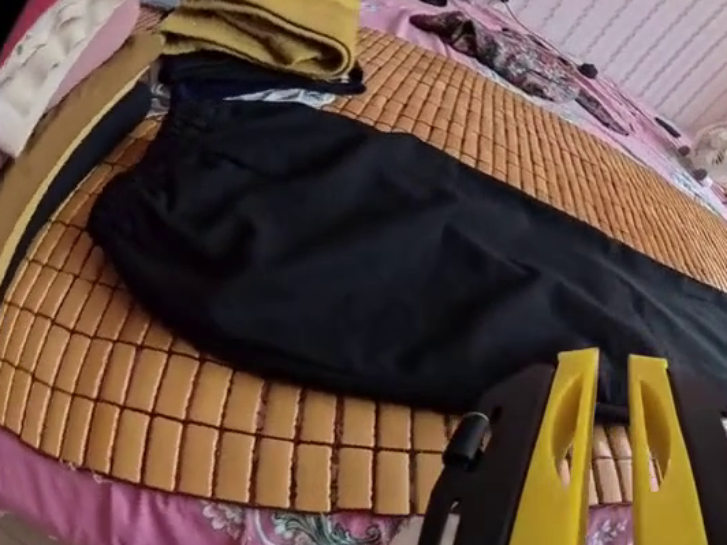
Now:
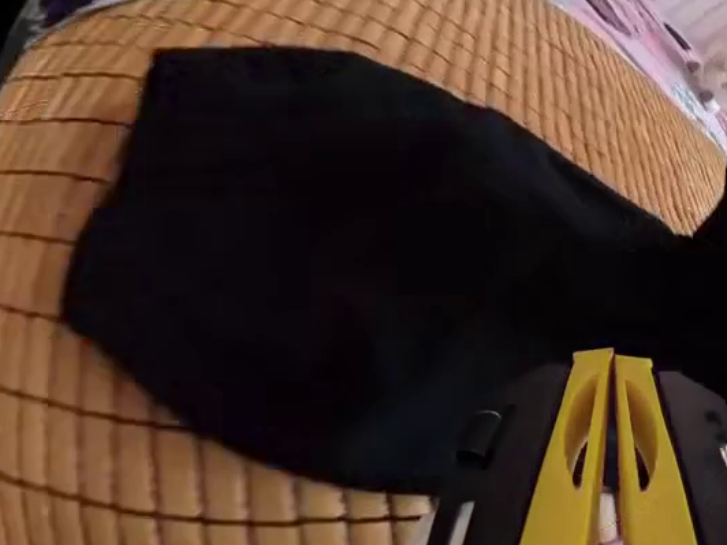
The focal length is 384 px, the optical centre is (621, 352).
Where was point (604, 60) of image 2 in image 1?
[612, 159]
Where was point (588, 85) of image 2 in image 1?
[604, 181]
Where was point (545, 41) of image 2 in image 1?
[566, 151]
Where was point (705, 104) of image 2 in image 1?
[701, 181]
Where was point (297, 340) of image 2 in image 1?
[457, 335]
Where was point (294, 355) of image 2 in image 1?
[456, 344]
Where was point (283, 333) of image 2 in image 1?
[448, 331]
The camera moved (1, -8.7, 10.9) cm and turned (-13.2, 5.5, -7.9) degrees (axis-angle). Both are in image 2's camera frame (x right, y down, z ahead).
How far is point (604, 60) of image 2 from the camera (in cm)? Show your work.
Match in image 1: (612, 159)
Lens distortion: too large to triangulate
Depth by eye ≈ 58.1 cm
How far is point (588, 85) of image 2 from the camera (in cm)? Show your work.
Match in image 1: (604, 181)
Lens distortion: too large to triangulate
Depth by eye ≈ 49.8 cm
